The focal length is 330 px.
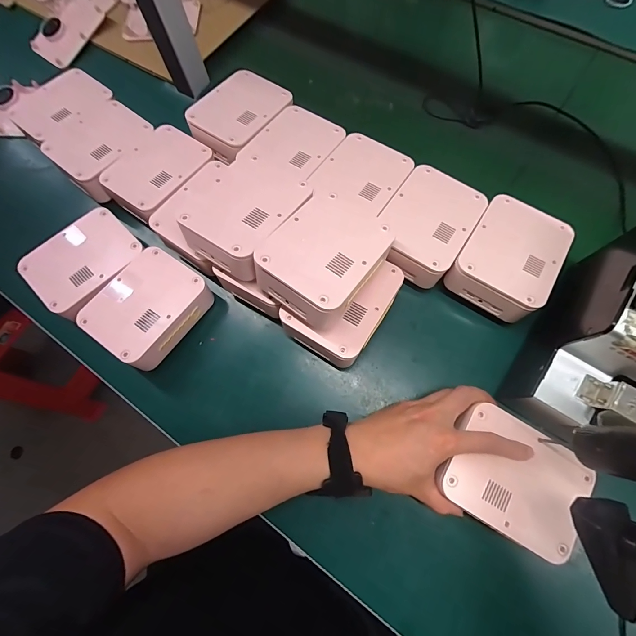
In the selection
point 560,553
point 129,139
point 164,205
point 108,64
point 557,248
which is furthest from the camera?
point 108,64

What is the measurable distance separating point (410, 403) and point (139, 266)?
0.35 metres

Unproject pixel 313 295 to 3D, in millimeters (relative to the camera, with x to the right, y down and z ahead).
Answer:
(-4, -20, 298)

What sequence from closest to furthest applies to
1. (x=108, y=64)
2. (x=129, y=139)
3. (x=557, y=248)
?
(x=557, y=248) < (x=129, y=139) < (x=108, y=64)

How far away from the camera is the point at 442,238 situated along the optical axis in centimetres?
37.4

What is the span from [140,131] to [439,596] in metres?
0.67

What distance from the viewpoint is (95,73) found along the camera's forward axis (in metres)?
0.51

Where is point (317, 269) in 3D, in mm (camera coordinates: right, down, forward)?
(0, -46, 313)

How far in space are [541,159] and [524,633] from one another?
1.858 ft

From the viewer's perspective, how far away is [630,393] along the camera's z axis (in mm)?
273

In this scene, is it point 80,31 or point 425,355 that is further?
point 80,31

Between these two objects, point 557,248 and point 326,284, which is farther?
point 557,248

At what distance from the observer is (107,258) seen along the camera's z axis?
0.41 m

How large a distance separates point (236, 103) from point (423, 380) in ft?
1.43

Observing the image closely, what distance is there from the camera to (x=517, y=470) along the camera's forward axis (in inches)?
12.08

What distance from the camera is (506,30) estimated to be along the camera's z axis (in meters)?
0.60

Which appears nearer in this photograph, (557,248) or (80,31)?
(557,248)

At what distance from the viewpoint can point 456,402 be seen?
12.85 inches

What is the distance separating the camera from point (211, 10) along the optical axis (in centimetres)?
58.2

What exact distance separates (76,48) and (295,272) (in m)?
0.62

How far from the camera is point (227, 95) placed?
1.493 ft

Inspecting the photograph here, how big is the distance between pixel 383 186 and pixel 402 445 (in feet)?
0.95

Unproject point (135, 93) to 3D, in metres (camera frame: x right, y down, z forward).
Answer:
(-0.273, -0.335, 0.499)
